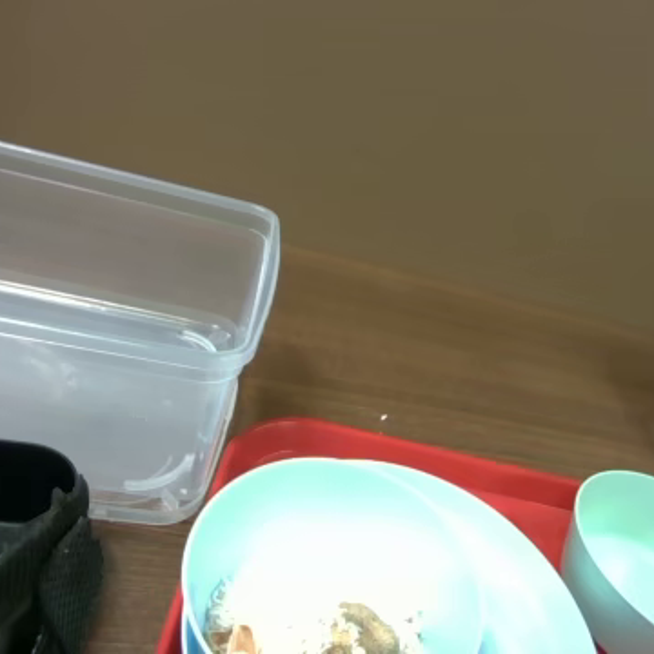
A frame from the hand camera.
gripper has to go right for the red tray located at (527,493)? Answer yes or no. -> yes
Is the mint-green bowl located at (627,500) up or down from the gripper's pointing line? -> down
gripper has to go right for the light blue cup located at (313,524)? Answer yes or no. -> no
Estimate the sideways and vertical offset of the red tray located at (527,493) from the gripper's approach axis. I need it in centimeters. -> right: 9.3 cm / down: 18.6 cm
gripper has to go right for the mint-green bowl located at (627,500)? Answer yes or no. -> yes
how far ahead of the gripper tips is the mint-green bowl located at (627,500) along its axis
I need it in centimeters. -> 20.0 cm
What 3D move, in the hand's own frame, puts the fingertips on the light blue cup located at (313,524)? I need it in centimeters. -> left: 3.1 cm / down: 13.1 cm / forward: 13.7 cm
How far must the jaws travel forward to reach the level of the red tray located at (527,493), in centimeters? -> 22.0 cm
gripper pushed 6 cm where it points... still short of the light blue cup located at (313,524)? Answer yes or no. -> yes
